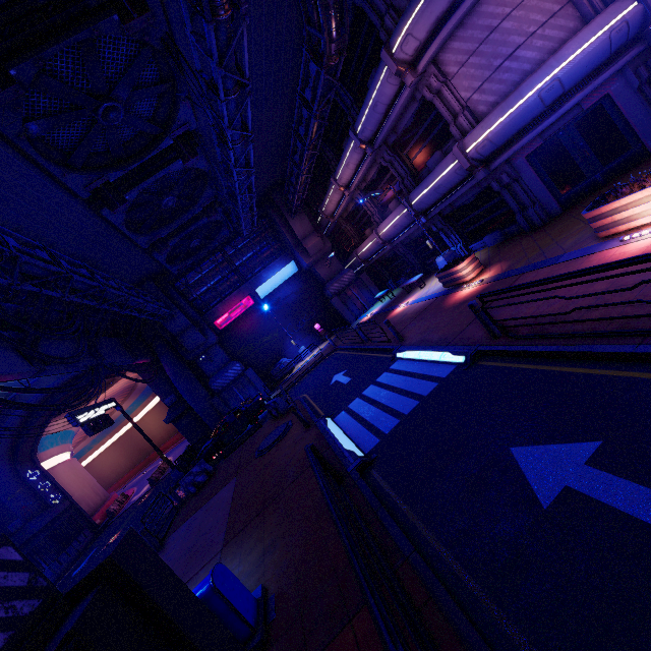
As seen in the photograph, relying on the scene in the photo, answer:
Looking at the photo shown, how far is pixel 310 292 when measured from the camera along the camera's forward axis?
31719mm

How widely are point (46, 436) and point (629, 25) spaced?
156 feet

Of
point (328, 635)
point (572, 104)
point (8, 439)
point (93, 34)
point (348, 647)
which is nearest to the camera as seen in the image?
point (348, 647)

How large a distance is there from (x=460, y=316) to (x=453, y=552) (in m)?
7.91

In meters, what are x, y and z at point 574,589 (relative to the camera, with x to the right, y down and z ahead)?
(2.34, 2.48, 3.06)

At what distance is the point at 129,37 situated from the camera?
28.8 ft

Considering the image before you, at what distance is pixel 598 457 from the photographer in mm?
3941

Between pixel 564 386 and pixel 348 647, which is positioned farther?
pixel 564 386

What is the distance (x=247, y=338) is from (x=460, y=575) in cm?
2793

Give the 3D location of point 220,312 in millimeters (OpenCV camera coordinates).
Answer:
(-9354, -1130, 28922)

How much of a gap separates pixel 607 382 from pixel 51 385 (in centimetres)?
3441

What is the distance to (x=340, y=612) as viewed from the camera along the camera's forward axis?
4.38 meters

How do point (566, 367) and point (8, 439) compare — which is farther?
point (8, 439)

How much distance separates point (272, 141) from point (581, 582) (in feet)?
73.6

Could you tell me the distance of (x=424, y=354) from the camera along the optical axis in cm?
1039

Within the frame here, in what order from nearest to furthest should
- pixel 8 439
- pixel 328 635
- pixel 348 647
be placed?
pixel 348 647
pixel 328 635
pixel 8 439

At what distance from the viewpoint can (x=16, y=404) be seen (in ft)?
36.7

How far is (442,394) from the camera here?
7.79m

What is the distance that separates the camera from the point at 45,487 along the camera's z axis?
2900 cm

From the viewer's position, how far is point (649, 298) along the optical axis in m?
5.34

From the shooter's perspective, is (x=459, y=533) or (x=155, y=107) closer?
(x=459, y=533)

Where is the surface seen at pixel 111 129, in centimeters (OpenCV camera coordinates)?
(-686, -627, 1043)

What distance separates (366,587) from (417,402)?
19.4 ft
